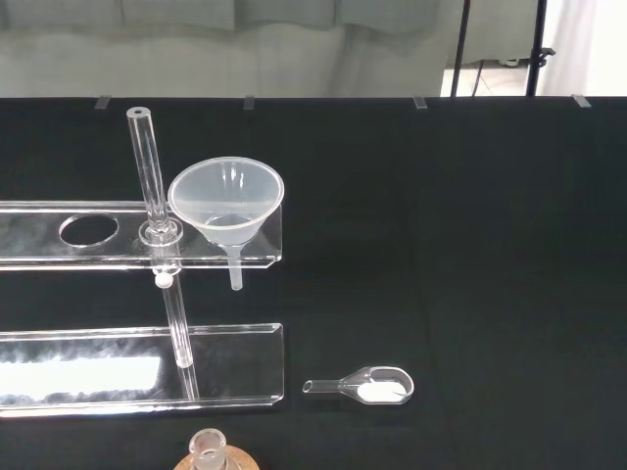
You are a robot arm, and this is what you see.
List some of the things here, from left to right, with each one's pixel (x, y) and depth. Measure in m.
1. clear acrylic rack: [177, 365], 0.596 m
2. clear plastic funnel: [227, 200], 0.498 m
3. clear glass scoop: [374, 385], 0.586 m

